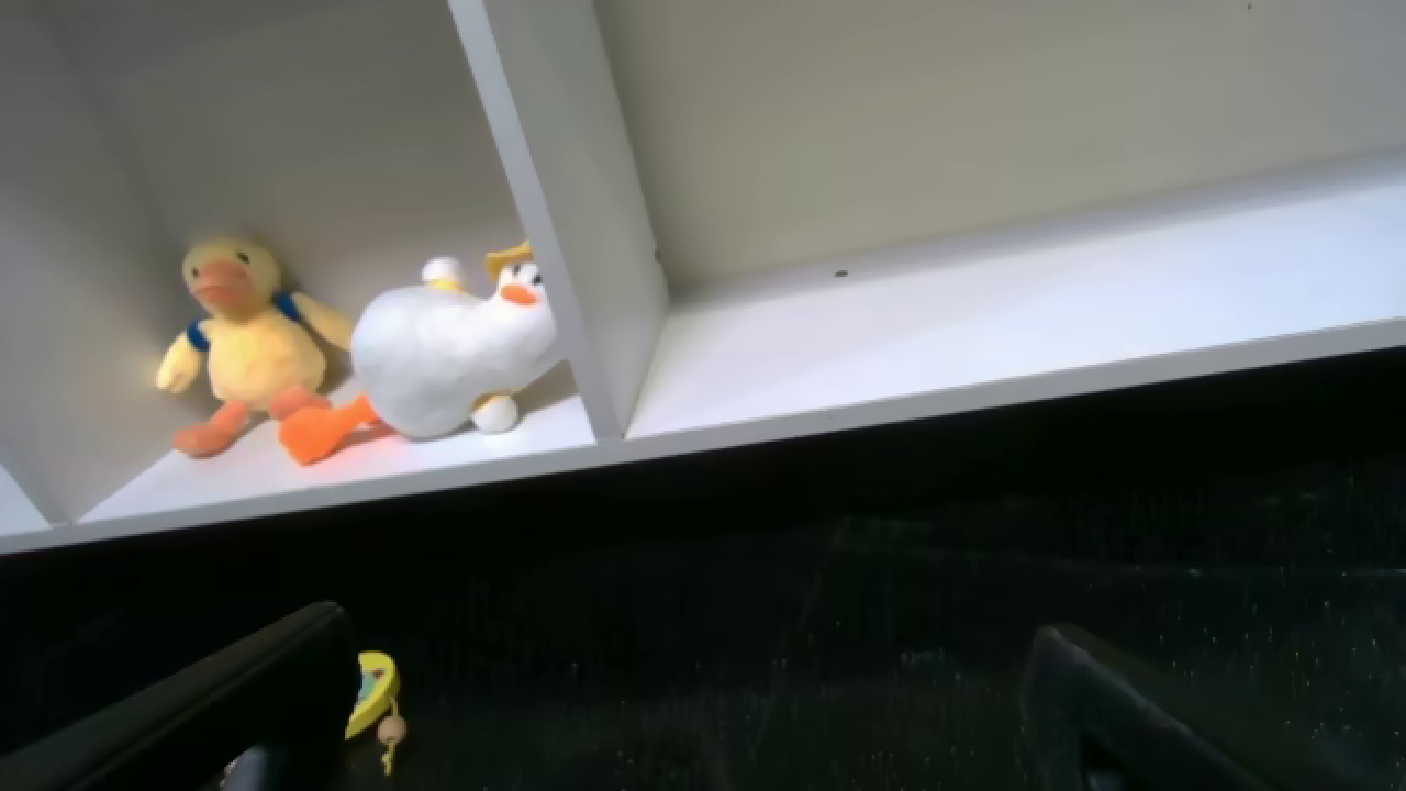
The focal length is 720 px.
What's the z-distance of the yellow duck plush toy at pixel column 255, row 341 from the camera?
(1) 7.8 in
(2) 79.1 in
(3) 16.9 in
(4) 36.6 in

3

